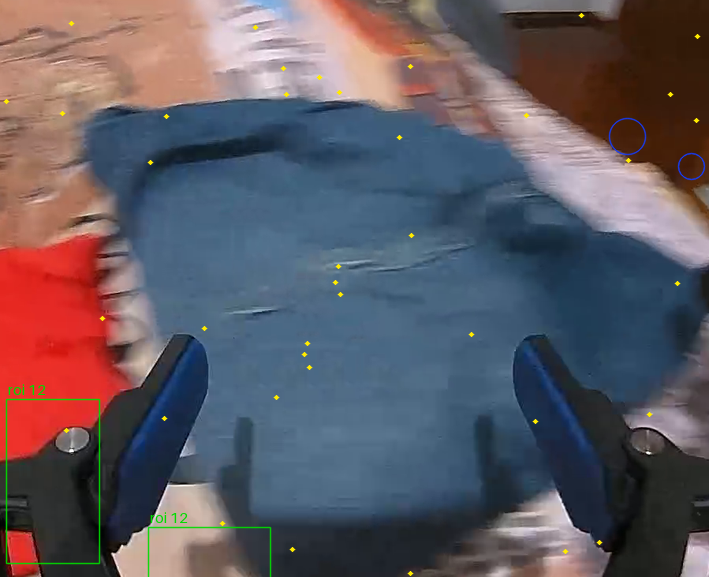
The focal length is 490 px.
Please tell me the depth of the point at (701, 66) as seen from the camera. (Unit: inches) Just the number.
54.0

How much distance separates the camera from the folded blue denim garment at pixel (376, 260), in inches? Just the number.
9.1

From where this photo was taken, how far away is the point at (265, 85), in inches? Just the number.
15.3

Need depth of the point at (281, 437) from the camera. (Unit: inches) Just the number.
6.9

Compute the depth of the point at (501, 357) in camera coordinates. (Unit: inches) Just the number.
7.8

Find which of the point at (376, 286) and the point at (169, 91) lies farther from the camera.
point at (169, 91)

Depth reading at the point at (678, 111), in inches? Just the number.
60.3

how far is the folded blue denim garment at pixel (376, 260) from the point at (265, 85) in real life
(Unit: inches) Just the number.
9.5

